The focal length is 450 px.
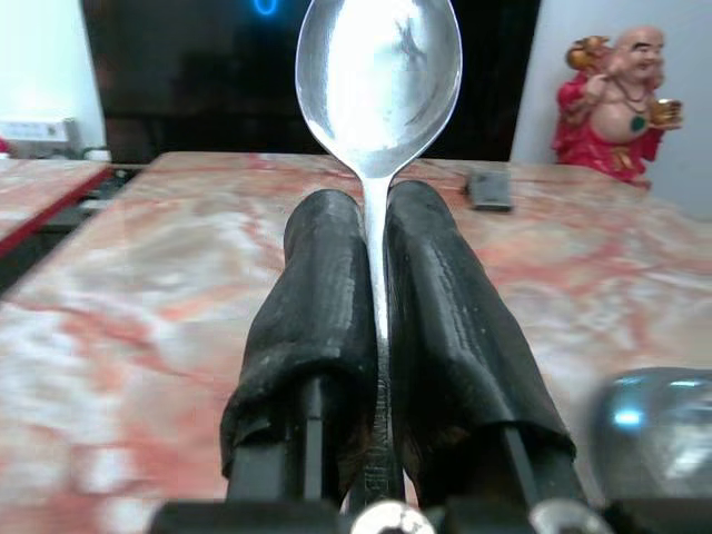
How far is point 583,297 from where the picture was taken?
0.44 metres

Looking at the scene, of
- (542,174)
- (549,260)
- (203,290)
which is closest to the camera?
(203,290)

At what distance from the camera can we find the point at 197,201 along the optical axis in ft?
2.11

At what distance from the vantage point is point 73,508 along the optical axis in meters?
0.22

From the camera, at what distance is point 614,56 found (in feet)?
4.00

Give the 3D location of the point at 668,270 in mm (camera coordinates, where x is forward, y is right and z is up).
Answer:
(507, 354, -11)

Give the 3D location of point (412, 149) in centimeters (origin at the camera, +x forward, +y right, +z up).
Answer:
(10.9, 1.4, 2.7)

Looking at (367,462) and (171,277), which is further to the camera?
(171,277)

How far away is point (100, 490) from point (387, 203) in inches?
9.22

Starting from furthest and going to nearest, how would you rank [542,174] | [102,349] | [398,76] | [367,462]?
[542,174], [102,349], [398,76], [367,462]

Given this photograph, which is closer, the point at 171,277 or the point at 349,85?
the point at 349,85

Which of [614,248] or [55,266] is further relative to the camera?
[614,248]

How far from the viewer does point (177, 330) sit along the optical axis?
358 mm

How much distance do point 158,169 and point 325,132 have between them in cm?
78.9

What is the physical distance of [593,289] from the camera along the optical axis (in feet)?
1.50

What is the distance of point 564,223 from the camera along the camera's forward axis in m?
0.64

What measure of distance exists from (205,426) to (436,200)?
24.1 cm

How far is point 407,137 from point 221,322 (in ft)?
0.99

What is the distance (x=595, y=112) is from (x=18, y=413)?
142.8cm

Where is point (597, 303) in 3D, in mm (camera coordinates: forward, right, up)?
(432, 233, -41)

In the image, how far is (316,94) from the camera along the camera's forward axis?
0.367ft

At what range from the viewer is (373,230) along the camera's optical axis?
0.309 ft

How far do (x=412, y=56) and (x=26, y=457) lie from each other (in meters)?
0.28
